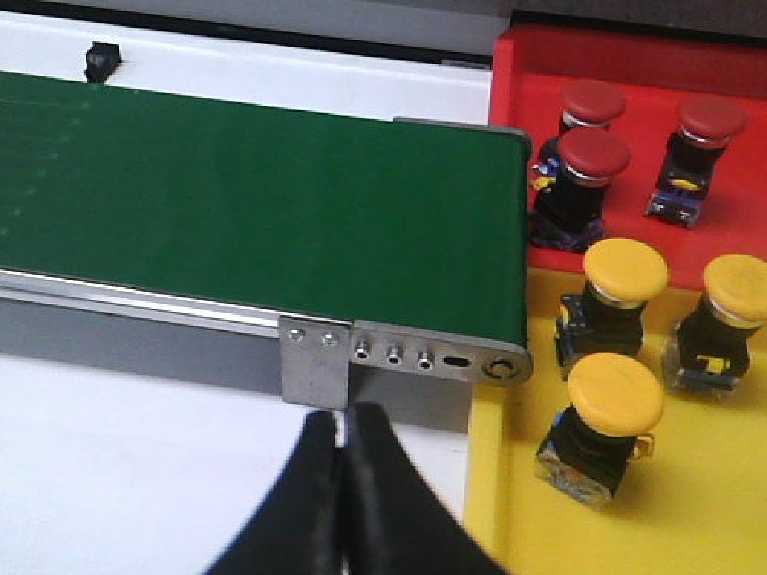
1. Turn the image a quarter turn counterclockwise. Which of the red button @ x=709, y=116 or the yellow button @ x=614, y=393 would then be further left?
The red button
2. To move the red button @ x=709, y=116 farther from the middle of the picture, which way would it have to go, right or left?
Right
